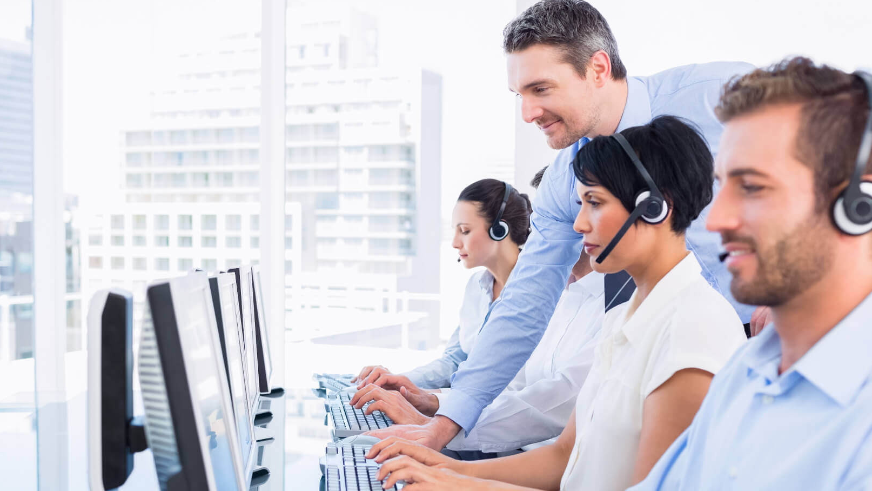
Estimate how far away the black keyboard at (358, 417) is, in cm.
168.9
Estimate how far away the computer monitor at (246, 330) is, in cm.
176.7
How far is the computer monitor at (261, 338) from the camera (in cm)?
203.9
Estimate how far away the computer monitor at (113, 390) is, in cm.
86.5
